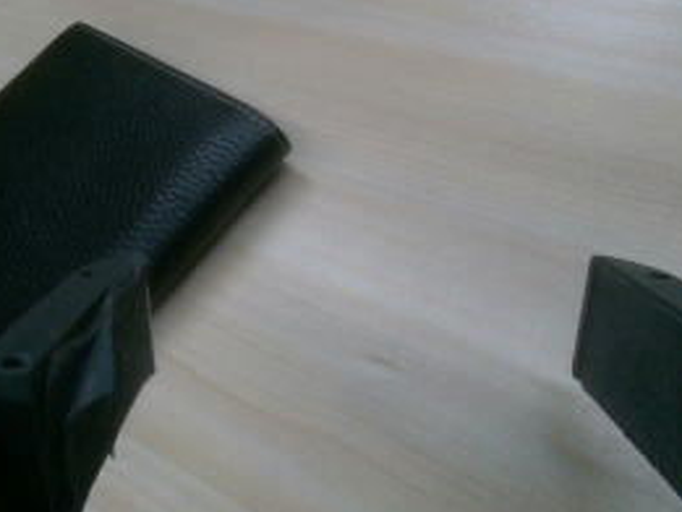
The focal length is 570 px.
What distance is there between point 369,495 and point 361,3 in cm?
15.7

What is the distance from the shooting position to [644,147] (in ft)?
0.50

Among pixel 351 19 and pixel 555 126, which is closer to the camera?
pixel 555 126

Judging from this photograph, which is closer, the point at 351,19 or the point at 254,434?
the point at 254,434

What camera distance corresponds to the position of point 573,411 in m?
0.13

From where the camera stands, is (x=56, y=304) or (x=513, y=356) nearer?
(x=56, y=304)

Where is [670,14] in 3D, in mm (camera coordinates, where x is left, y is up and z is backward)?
(-97, 72, -171)

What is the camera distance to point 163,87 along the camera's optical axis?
0.575 ft

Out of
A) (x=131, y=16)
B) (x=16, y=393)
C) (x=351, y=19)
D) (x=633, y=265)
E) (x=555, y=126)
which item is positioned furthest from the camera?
(x=131, y=16)

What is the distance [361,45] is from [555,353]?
0.377 ft

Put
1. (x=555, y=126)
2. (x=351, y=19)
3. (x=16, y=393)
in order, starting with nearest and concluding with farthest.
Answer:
(x=16, y=393) < (x=555, y=126) < (x=351, y=19)

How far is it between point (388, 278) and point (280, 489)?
2.25 inches

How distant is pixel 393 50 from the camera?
0.603 ft

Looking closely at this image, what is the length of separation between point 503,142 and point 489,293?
0.151 feet

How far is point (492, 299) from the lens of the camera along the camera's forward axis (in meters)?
0.14

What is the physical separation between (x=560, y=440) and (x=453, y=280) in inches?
1.70

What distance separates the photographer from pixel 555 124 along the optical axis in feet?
0.53

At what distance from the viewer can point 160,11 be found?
216mm

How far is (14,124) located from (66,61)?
0.03m

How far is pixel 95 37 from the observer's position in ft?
0.64

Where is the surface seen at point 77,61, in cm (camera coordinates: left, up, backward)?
(9.2, 6.8, -19.1)

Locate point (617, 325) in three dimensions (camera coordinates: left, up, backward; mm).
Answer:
(-42, -10, -88)

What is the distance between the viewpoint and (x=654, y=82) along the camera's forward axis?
0.16 metres
